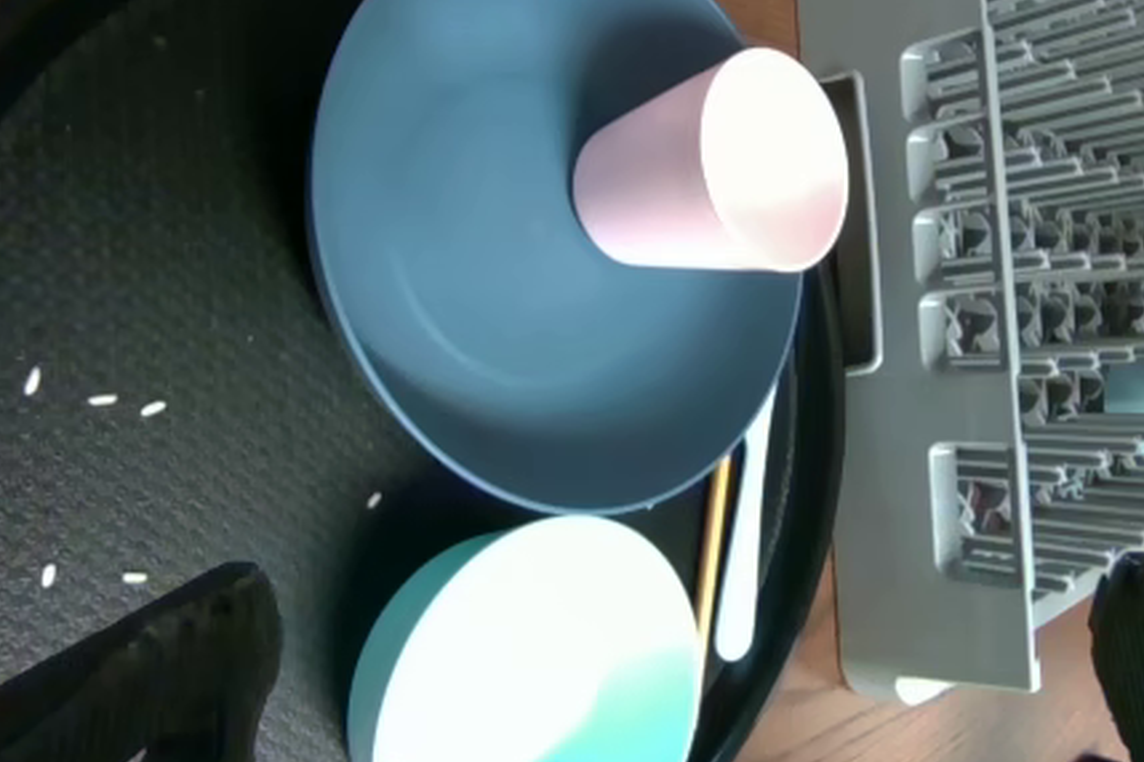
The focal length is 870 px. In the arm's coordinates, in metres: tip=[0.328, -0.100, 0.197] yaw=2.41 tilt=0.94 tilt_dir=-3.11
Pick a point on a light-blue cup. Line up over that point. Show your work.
Light-blue cup: at (532, 651)
Spot straight below the gripper: (170, 483)
Offset right in the image ~ 0.118 m
Offset up in the image ~ -0.064 m
Image right, in the arm's axes = (cos(yaw), sin(yaw)) = (cos(2.41), sin(2.41)) = (-0.744, 0.668)
Image up, in the arm's axes = (-sin(yaw), cos(yaw)) = (-0.668, -0.744)
Move = offset right * image right + offset up * image up = 0.118 * (-0.744, 0.668) + (-0.064) * (-0.668, -0.744) = (-0.045, 0.126) m
Target = tip + move = (0.328, -0.100) + (-0.045, 0.126) = (0.283, 0.026) m
Distance to move = sqrt((-0.045)**2 + 0.126**2) = 0.134 m
Lined up before the move (within 0.02 m)? 0.134 >= 0.02, so no
